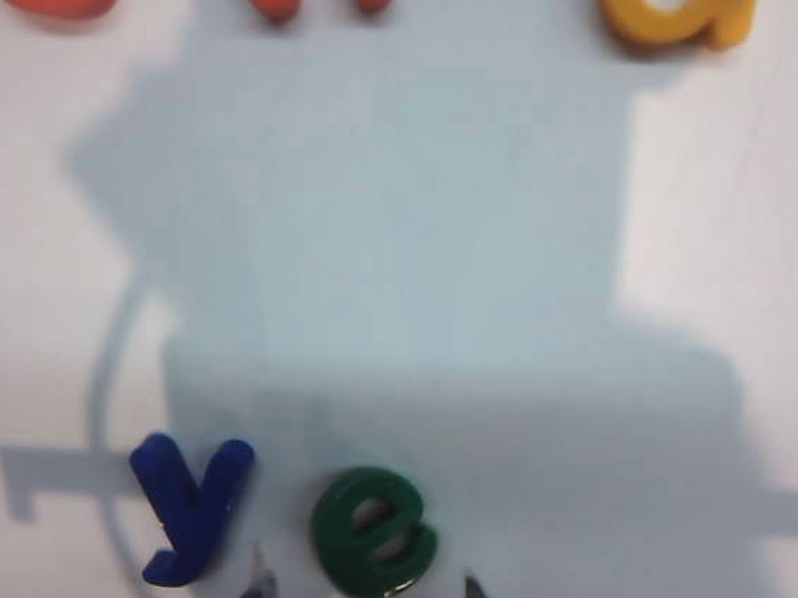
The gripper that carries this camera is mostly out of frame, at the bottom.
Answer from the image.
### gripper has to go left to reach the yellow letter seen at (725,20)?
no

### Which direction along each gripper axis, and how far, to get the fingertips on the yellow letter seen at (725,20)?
2.0in right; 2.8in up; 1.7in forward

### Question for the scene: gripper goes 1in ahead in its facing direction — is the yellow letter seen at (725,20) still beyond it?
yes

